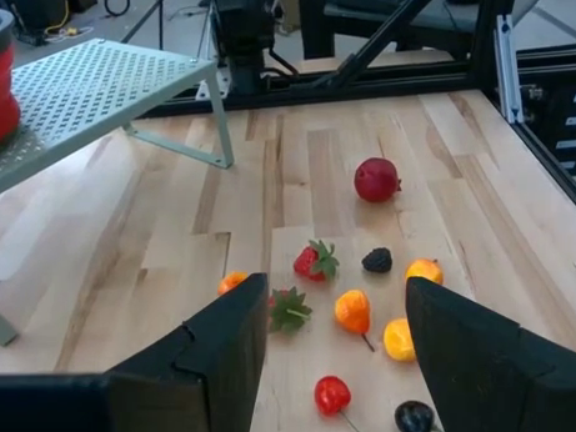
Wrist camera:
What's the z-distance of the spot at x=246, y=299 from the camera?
about 3.5in
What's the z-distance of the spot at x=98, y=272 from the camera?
about 16.1in
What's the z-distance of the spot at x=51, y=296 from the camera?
about 15.4in
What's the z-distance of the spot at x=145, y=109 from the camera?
about 15.2in
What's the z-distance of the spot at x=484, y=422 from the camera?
about 2.7in
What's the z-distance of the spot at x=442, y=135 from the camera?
about 21.1in
